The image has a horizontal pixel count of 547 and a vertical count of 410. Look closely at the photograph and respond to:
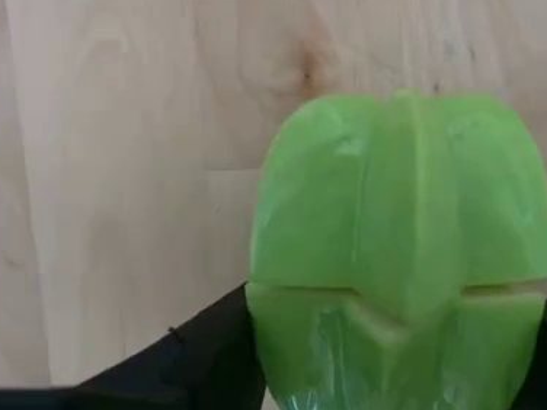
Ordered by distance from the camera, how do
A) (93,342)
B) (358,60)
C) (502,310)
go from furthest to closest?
(93,342)
(358,60)
(502,310)

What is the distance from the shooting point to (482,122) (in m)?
0.072

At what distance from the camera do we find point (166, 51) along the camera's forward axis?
115 millimetres

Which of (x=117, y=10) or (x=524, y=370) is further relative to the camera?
(x=117, y=10)

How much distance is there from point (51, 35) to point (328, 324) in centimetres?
9.8

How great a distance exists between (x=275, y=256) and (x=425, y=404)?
0.116 ft

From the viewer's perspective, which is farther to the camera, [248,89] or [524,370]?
[248,89]

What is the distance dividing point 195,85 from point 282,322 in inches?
2.46

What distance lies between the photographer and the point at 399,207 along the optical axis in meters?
0.070

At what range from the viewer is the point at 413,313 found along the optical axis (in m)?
0.070

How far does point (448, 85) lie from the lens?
102mm

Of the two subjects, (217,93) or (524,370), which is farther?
(217,93)

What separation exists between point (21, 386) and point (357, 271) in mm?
107

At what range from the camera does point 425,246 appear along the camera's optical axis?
0.068 meters

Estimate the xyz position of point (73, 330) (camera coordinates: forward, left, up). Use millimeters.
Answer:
(128, 52, -33)

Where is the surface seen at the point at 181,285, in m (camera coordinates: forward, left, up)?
(0.121, 0.023, -0.020)

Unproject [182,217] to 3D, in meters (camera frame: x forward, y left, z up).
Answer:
(0.119, 0.022, -0.003)

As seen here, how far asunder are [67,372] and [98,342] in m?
0.013

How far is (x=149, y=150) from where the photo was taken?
0.119 metres

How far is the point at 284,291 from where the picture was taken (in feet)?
0.262

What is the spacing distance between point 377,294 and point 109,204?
0.252 feet

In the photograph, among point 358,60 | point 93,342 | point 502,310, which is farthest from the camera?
point 93,342

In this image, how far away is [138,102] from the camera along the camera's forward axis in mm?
118
